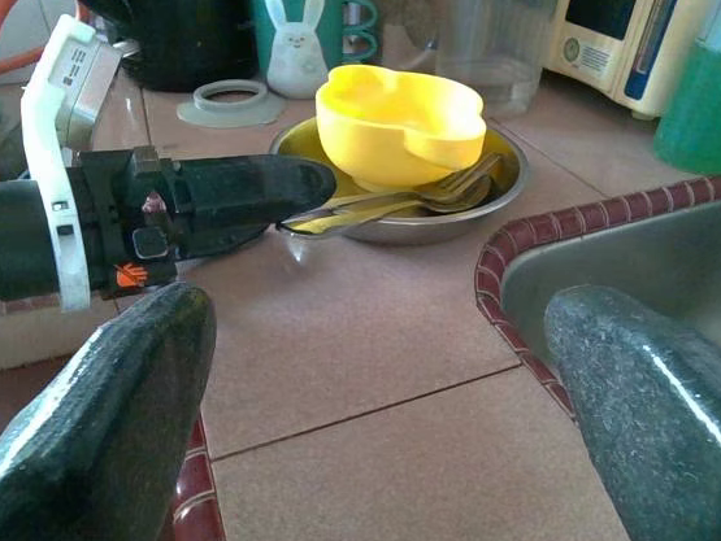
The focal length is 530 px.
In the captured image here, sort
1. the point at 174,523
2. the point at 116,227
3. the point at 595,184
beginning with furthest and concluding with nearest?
the point at 595,184
the point at 116,227
the point at 174,523

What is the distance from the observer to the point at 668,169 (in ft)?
1.257

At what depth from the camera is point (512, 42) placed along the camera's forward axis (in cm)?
42.0

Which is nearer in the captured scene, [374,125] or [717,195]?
[374,125]

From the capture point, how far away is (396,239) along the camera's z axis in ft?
0.978

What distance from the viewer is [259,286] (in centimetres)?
27.6

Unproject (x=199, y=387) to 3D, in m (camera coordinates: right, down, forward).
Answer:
(-0.029, 0.021, 0.091)

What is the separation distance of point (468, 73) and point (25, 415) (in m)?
0.444

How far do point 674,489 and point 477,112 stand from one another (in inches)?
11.26

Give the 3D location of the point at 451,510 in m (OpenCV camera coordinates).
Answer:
(0.032, 0.084, 0.184)

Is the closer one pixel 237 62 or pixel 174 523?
pixel 174 523

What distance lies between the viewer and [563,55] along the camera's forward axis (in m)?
0.467

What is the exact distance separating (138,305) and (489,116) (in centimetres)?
41.5

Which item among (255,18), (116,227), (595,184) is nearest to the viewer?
(116,227)

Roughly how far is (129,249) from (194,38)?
322 millimetres

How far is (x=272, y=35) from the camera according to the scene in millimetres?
437

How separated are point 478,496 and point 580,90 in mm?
433

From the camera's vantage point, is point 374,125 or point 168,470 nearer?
point 168,470

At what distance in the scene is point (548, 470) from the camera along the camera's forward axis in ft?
0.647

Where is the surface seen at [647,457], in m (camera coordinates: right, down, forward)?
(0.039, 0.026, 0.073)

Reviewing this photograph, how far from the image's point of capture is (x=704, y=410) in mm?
63

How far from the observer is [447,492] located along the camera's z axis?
18.9 centimetres

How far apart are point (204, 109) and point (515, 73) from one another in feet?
0.863
